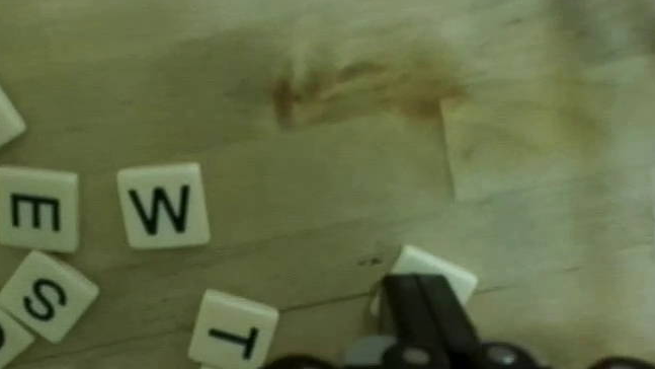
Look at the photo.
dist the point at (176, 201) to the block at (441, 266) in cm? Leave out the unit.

6.2

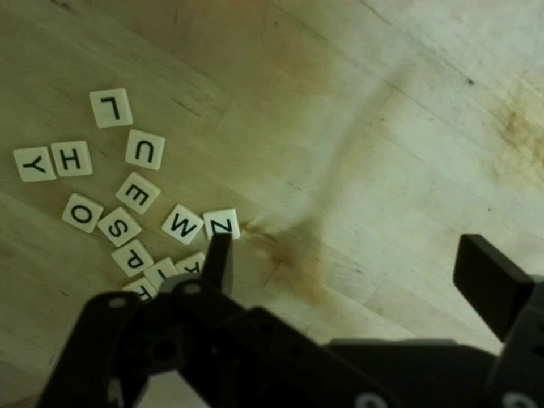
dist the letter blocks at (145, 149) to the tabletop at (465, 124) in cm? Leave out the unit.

17.2

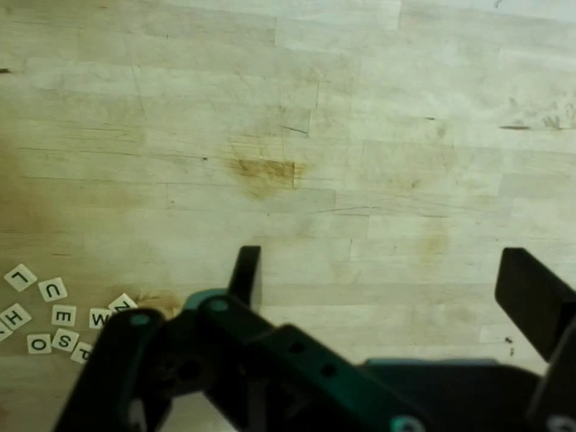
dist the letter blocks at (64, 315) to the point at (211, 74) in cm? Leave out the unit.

24.7

